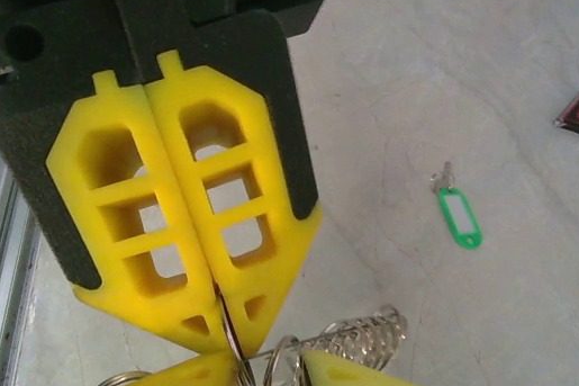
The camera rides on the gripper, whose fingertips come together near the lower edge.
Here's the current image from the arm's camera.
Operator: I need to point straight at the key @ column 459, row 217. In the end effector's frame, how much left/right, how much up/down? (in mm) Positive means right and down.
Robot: (+135, +70)
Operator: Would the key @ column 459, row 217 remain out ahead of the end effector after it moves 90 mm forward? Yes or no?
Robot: yes
